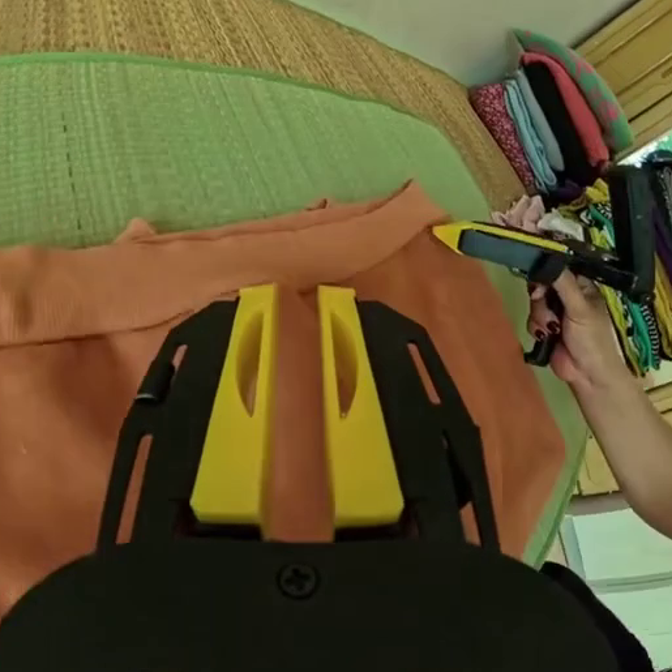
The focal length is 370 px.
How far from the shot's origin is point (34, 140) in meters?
0.208

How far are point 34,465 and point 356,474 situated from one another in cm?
17.6

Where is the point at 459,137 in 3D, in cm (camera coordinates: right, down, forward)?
(33.2, -50.2, 83.5)

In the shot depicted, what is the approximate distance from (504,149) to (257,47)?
0.940m

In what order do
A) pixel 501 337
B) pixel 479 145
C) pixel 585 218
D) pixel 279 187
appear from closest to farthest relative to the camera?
pixel 279 187 < pixel 501 337 < pixel 585 218 < pixel 479 145

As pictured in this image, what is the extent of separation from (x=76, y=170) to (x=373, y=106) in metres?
0.528

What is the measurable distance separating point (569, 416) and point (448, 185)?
515 millimetres

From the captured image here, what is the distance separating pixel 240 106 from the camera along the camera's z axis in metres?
0.361

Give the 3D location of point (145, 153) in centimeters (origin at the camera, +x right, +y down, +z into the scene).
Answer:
(-16.6, -16.0, 26.8)

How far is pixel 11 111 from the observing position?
0.196m

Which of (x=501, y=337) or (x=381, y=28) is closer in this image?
(x=501, y=337)

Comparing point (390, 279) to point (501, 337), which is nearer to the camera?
point (390, 279)

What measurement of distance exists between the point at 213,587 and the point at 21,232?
0.267m

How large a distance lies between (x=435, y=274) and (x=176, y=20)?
0.483 m

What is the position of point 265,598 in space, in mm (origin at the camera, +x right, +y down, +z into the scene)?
(-10, 41, 48)

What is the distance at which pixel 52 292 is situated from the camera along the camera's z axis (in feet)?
0.561

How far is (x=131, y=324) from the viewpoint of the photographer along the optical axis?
197mm

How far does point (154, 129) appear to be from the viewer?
0.280 m

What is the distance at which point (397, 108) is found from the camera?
2.088ft

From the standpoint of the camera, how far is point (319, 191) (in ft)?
1.293

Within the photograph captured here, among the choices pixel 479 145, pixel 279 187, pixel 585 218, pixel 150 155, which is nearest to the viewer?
pixel 150 155

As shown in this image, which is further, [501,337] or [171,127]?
[501,337]

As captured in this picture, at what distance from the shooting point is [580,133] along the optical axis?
0.924m
